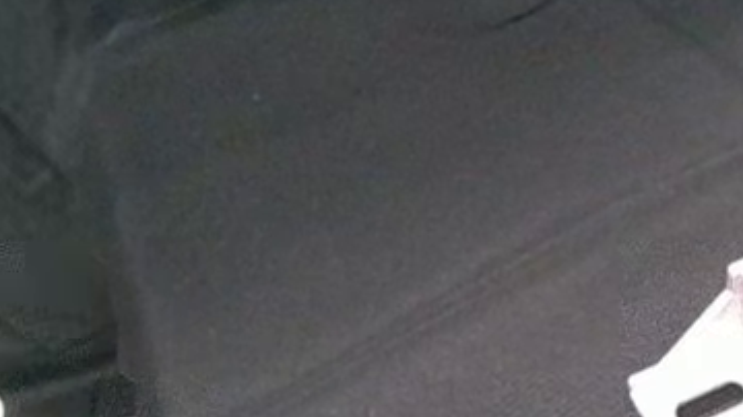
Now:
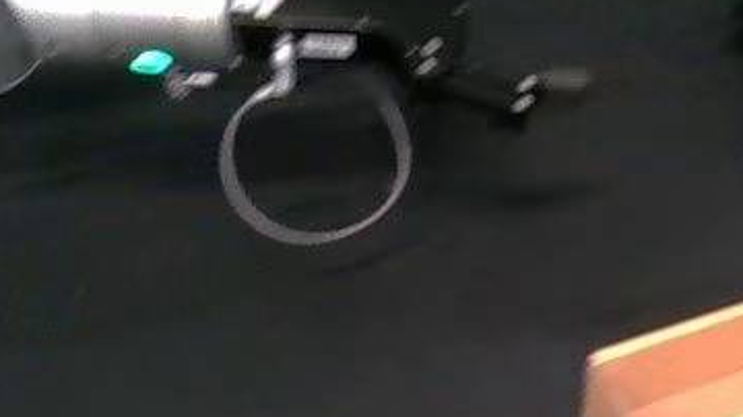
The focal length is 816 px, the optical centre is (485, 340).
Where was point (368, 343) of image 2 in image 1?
[570, 75]
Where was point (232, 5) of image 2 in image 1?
out of view
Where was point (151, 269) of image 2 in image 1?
[322, 61]
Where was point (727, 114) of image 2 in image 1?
out of view
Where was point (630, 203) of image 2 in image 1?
out of view
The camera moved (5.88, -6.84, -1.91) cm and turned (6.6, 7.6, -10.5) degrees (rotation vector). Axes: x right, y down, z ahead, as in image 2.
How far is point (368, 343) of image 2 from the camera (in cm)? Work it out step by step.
Same point in image 1: (570, 75)
Lens distortion: small
Without the rotation = (570, 75) rotated by (-6.6, -7.6, 10.5) degrees = (498, 186)
Disparity in y = 186 − 343 = -157 px
Pixels from centre = 186 − 340 = -154 px
Depth = (focal length × move down − pixels from centre × move ahead) / disparity = (816 × (-6.84) − (-154) × (-1.91)) / (-157) = (-5581.44 − 294.14) / (-157) = -5875.58 / (-157) = 37.4 cm
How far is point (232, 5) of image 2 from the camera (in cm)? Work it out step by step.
Same point in image 1: out of view, so can't triangulate
Depth by eye ≈ 32.7 cm
